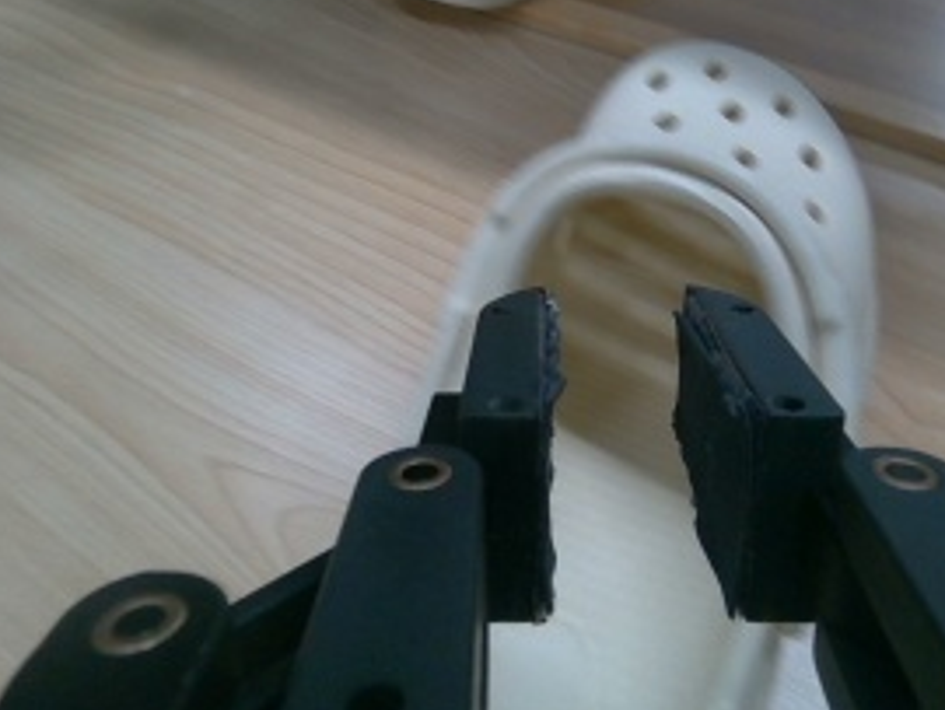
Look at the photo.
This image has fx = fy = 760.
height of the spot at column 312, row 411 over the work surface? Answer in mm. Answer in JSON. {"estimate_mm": 0}
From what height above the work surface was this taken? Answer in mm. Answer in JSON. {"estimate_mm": 207}
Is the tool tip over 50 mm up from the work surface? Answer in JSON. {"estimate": true}
